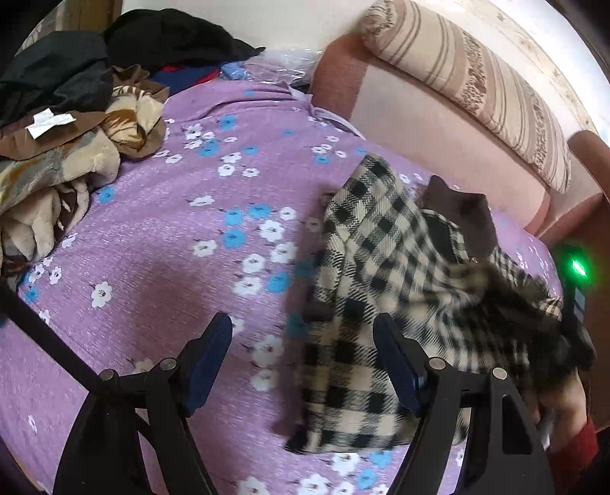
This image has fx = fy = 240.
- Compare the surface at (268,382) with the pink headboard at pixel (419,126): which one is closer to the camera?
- The surface at (268,382), I think.
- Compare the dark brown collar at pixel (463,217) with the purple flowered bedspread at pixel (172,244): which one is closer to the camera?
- The purple flowered bedspread, I think.
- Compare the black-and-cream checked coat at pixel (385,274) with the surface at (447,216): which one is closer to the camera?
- The black-and-cream checked coat at pixel (385,274), I think.
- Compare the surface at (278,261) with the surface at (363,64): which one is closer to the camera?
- The surface at (278,261), I think.
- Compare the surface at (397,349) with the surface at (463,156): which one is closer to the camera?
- The surface at (397,349), I think.
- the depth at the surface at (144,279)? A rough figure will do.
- The surface at (144,279) sits about 16 cm away.
